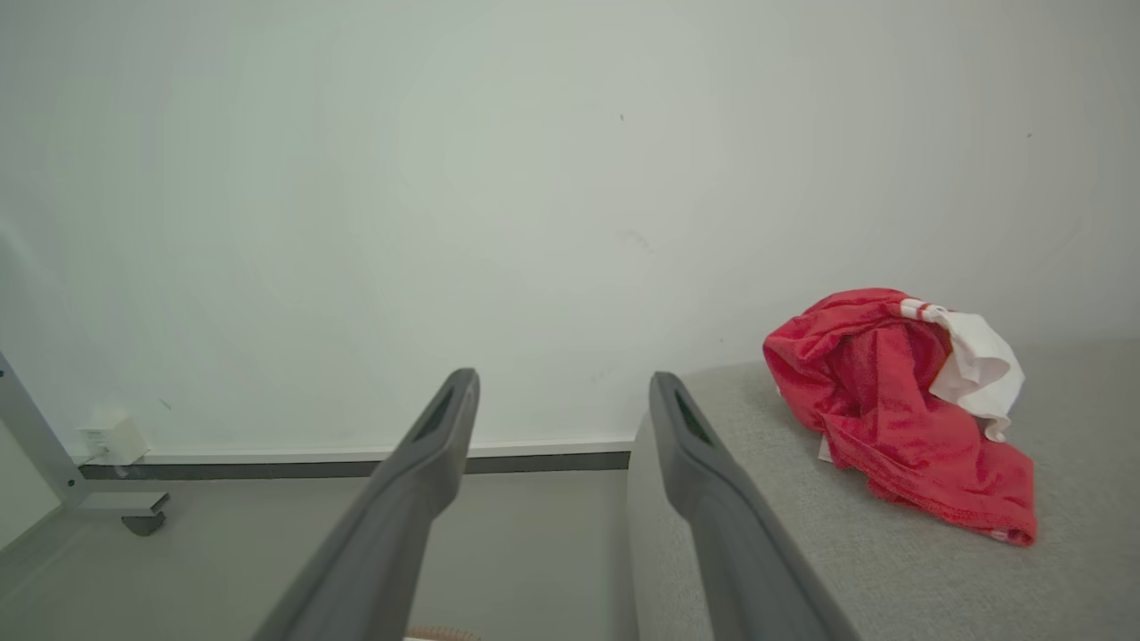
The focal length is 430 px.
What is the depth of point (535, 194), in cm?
61.5
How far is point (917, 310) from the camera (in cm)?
28.0
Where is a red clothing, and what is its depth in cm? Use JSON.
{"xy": [857, 357], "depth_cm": 30.1}
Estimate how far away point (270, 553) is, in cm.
71.9
